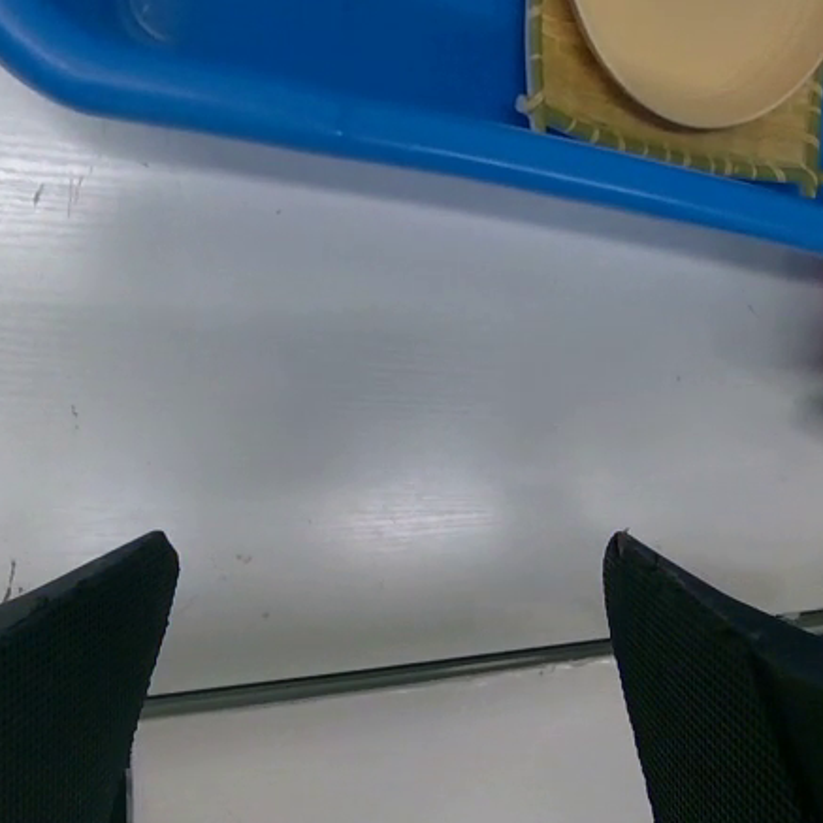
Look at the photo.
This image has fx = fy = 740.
Query: Operator check: the tan plate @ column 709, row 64 left or right of TCP?
Result: right
Query: Estimate the straight-line distance from the gripper tips to the blue bin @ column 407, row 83. I need it in centimetres.
Result: 30.7
Query: From the fingertips, how far forward (along the gripper axis) is the tan plate (centimetres)?
Result: 35.1
